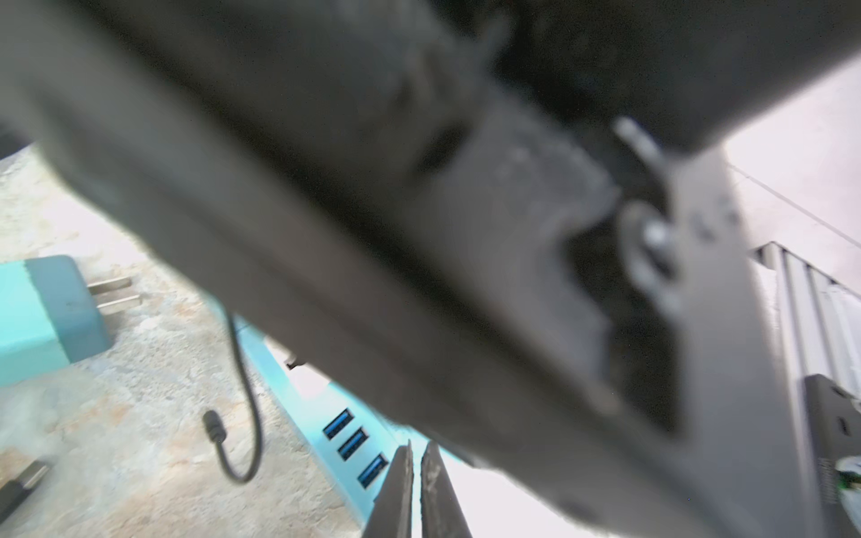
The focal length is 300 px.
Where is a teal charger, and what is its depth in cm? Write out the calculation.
Location: (70, 314)
Opposite edges: (70, 258), (70, 363)
Apparent size = 363 - 258 = 105 px
Physical size: about 4.8 cm
Distance from the camera = focal length * physical size / apparent size = 300 * 4.8 / 105 = 13.7 cm
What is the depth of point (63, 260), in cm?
14.1
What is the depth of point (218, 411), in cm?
14.3
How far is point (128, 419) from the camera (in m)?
0.133
